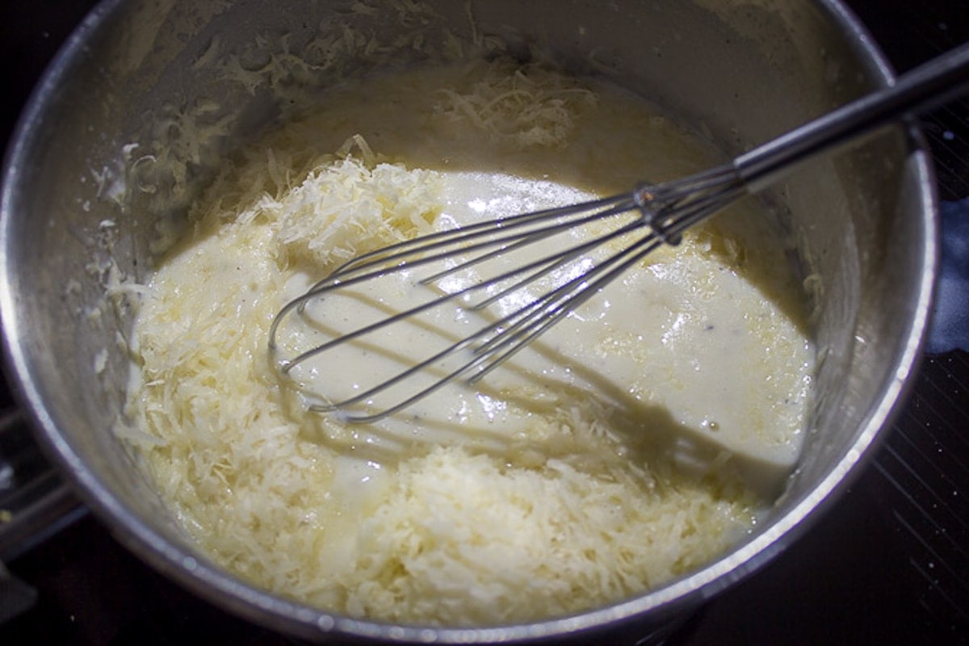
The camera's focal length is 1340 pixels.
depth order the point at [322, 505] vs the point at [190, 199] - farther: the point at [190, 199]
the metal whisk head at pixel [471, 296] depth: 333 millimeters
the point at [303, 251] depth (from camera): 336 millimeters
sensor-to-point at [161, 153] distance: 338 millimeters
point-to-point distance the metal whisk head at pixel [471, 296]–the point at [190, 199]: 82 millimeters
